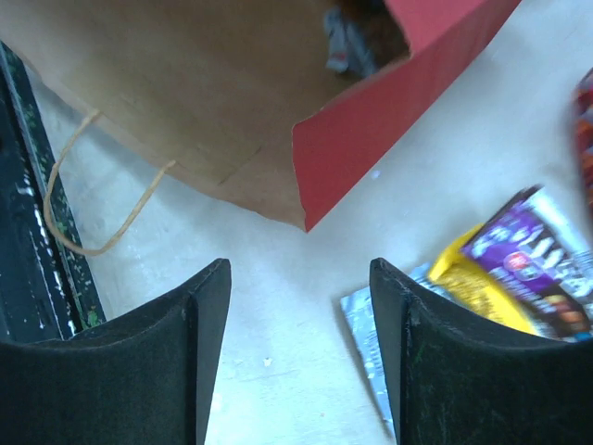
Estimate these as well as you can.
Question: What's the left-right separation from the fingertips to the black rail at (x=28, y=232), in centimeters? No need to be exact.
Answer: I'd say 20 centimeters to the left.

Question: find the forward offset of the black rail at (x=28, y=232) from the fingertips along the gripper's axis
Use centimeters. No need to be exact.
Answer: About 8 centimeters.

